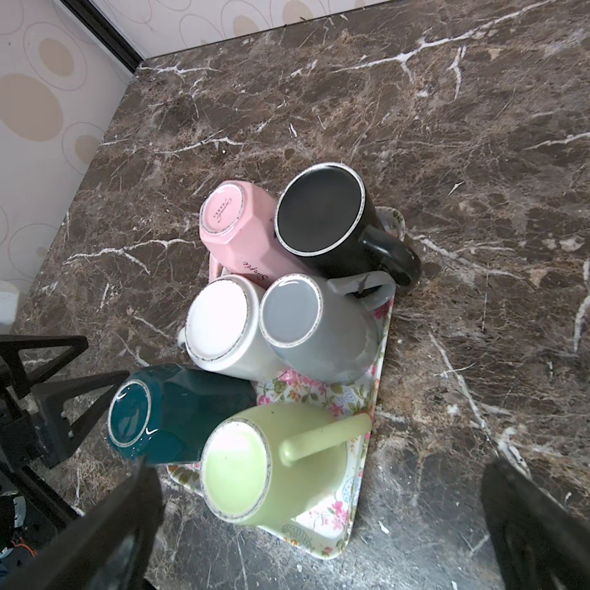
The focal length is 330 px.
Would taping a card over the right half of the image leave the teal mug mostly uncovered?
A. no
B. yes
B. yes
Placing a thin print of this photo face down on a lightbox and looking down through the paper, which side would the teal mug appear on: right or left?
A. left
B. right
B. right
